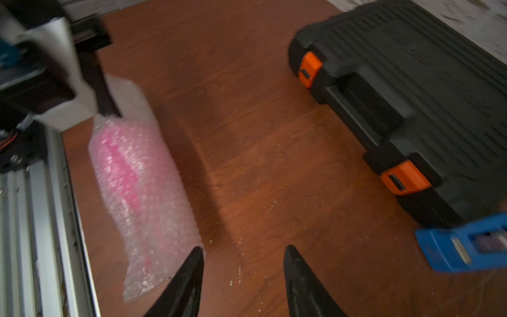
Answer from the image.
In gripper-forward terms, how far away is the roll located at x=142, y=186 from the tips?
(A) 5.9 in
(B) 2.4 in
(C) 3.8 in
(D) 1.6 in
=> C
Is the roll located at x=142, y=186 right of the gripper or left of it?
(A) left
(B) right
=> A
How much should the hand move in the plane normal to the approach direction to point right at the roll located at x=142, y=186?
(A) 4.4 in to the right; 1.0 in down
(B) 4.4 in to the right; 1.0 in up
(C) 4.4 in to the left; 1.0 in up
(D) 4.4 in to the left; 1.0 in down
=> D
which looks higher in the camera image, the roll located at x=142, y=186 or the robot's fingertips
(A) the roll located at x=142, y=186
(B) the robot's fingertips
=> A
